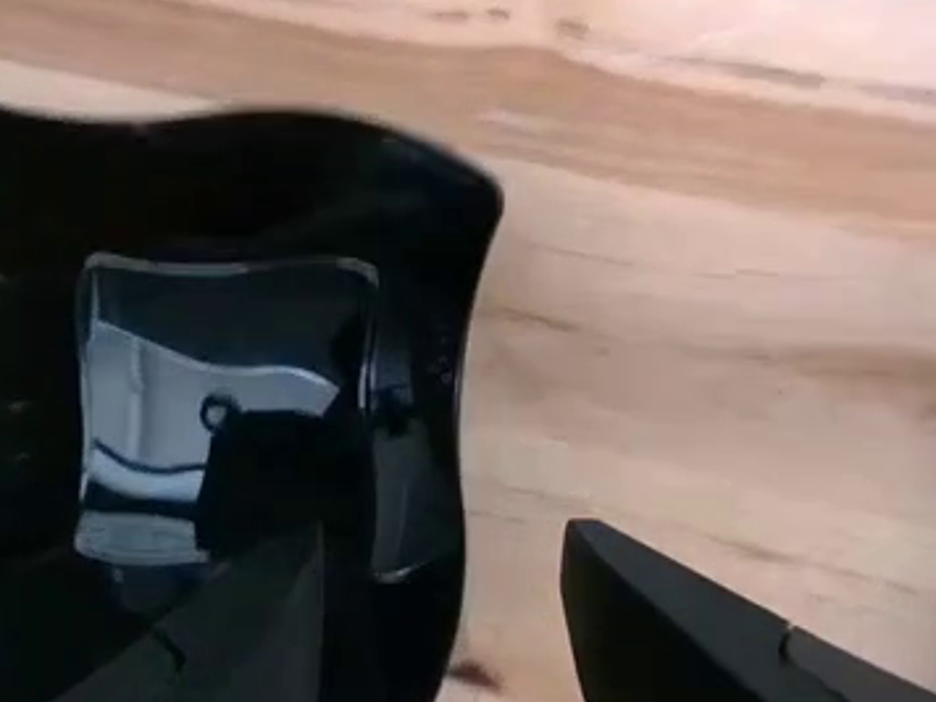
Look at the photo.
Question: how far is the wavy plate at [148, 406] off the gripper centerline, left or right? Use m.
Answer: 0.051 m to the left, approximately.

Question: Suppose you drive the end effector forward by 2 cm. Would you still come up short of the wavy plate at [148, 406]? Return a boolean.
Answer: true

